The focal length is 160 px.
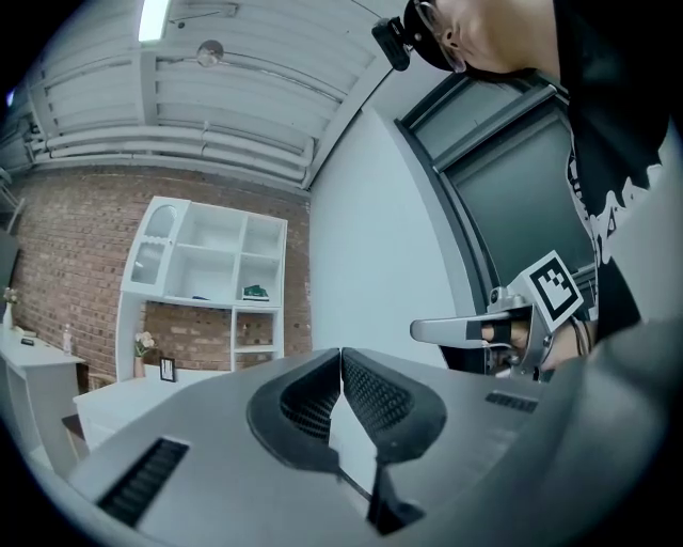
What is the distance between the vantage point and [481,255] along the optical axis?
556mm

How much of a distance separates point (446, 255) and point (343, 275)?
59.9 centimetres

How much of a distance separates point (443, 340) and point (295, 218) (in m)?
1.673

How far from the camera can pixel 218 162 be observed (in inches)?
44.07

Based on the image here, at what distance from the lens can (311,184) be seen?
71.60 inches

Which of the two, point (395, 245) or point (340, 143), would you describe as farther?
point (340, 143)

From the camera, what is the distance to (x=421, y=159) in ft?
2.695

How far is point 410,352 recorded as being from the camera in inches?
21.00

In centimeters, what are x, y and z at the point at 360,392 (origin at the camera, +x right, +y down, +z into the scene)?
(1.1, 7.3, 8.4)

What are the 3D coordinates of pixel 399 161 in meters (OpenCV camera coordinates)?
(0.281, -0.530, 0.668)

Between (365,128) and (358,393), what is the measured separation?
1.440m

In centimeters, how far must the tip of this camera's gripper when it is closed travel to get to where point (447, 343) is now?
10.7

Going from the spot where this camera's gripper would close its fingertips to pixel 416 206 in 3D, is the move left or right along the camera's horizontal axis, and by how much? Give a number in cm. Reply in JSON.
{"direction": "right", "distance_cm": 28.7}

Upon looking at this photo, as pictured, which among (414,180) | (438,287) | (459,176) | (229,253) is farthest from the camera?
(229,253)

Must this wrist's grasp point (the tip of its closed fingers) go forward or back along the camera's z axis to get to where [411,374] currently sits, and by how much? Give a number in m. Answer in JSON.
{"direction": "back", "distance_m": 0.045}

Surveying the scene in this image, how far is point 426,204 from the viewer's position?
56.1 centimetres

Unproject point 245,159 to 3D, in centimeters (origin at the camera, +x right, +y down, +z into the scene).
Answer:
(-84.9, -99.5, 114.4)

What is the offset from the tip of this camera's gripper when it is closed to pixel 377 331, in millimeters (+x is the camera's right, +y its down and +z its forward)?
(152, 218, 581)

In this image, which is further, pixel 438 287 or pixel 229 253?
pixel 229 253

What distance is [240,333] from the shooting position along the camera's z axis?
3.318 ft

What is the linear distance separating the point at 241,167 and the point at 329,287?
4.640ft

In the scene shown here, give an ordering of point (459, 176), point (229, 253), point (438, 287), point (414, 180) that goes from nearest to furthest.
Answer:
point (438, 287), point (414, 180), point (459, 176), point (229, 253)

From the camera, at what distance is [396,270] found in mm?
640

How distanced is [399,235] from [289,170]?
1303 millimetres

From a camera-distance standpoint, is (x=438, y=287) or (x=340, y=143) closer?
(x=438, y=287)

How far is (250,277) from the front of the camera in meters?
1.111

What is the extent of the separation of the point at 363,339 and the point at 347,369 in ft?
2.380
